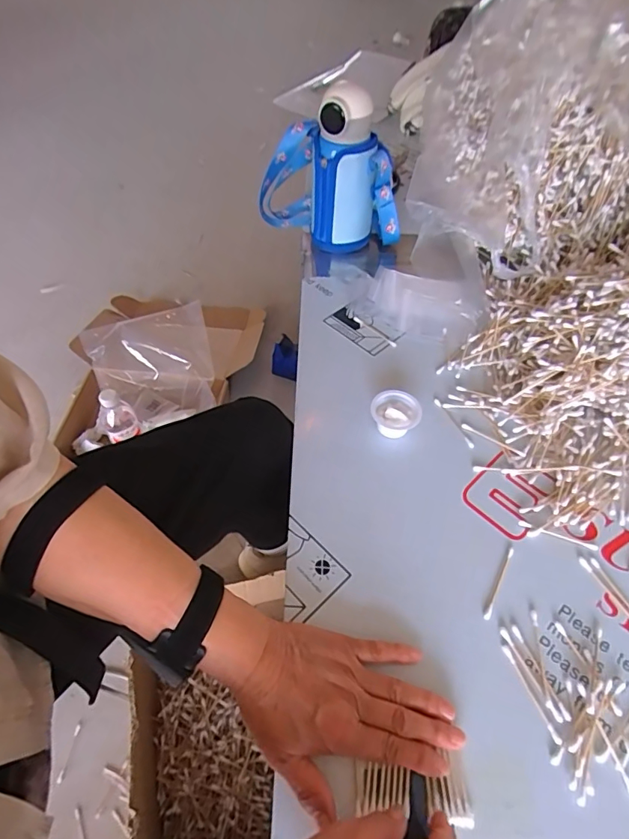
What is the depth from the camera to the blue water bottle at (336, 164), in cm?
68.6
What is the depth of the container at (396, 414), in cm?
52.0
